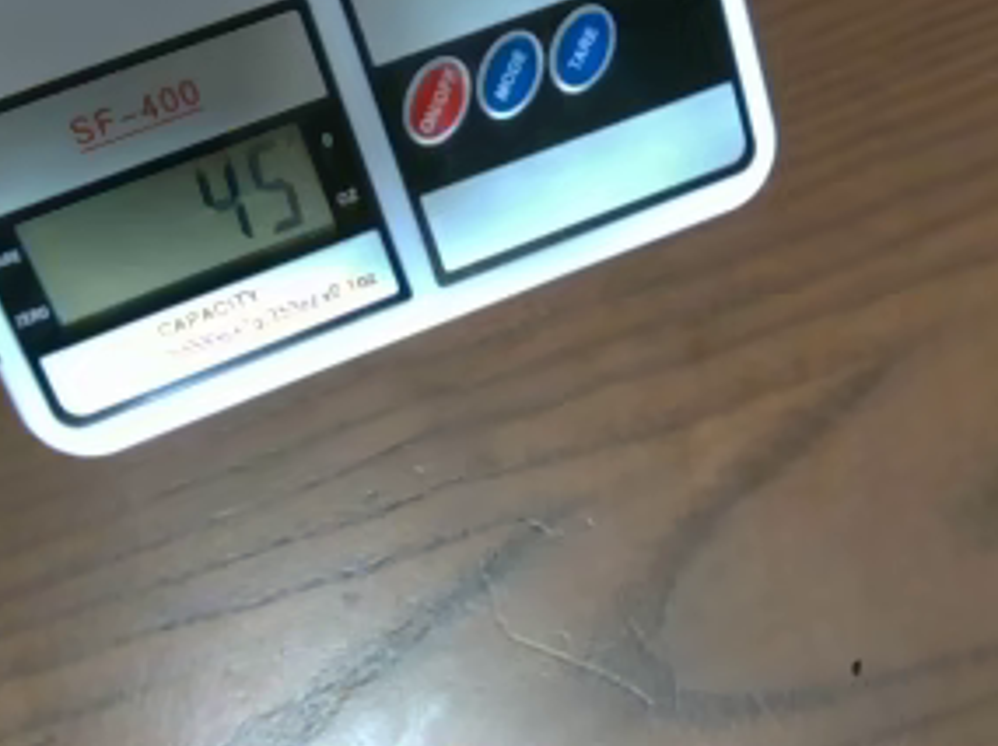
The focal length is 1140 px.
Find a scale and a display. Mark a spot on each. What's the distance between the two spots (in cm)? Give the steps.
Scale: at (278, 120), depth ≈ 19.6 cm
Display: at (229, 208), depth ≈ 19.8 cm
Difference across the image ≈ 1.7 cm
Depth difference = 19.8 - 19.6 = 0.2 cm
Straight-line distance = sqrt(difference across the image^2 + depth difference^2) = sqrt(1.7^2 + 0.2^2) = 1.7 cm
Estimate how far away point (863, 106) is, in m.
0.238
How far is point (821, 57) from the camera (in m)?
0.235
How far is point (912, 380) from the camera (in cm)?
25.0
